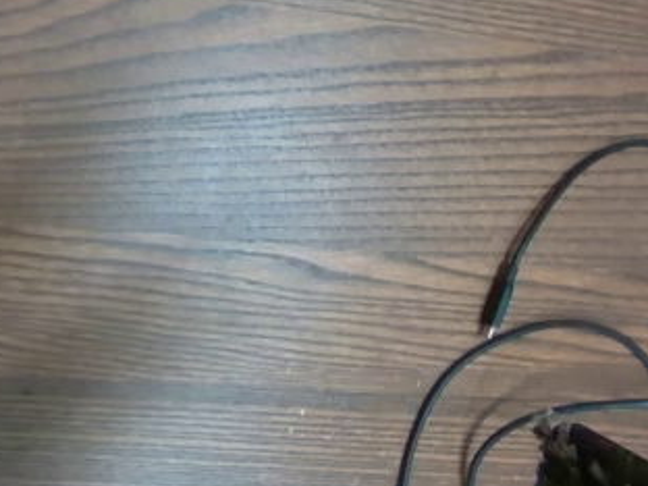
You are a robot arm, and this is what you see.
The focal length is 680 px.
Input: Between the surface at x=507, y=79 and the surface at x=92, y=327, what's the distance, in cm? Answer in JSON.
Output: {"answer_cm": 25.7}
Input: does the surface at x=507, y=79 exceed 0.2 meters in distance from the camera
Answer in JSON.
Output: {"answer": true}
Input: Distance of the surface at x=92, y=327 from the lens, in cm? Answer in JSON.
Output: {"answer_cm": 32.1}
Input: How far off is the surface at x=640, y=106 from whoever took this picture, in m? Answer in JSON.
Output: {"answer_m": 0.409}
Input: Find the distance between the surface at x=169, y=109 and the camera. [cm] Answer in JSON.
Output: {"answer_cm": 32.7}
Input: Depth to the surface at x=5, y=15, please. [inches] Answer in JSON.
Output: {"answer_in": 11.8}
